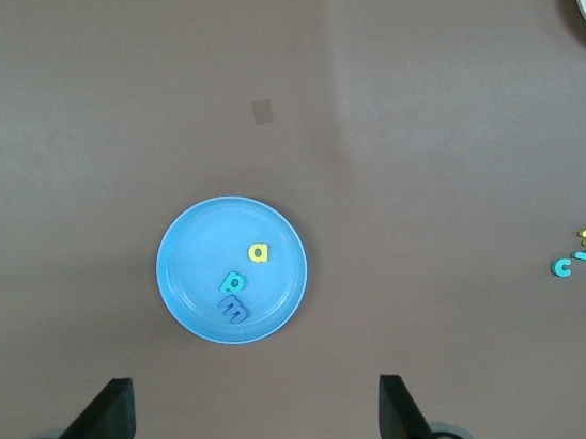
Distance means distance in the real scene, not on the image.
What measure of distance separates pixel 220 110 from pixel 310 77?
0.125 metres

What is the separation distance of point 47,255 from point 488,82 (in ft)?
2.085

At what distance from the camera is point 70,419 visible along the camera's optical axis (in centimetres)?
58.4

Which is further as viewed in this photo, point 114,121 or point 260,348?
point 260,348

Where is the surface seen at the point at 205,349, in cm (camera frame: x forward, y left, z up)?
(57.6, 12.3, -18.4)

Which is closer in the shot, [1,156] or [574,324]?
[1,156]

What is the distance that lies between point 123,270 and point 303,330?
262 millimetres

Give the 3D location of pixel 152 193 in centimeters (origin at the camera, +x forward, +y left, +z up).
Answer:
(55.3, 18.9, 3.4)

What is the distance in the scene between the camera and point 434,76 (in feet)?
1.786

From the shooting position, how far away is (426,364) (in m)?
0.584

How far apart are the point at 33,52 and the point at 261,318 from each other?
46.1cm

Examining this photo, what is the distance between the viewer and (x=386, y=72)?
0.543 m

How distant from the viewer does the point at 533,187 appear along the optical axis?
56.1cm

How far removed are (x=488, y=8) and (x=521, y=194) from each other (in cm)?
24.6

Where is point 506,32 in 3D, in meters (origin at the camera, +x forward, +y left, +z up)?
(0.541, -0.275, 0.241)

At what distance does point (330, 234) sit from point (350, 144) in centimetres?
12.2

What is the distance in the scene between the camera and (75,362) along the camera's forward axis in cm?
57.5

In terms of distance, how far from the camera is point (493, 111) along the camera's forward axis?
55.0 centimetres

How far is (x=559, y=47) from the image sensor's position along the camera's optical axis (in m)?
0.544

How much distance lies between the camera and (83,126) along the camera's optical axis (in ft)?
1.779

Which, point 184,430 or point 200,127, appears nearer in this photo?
point 200,127
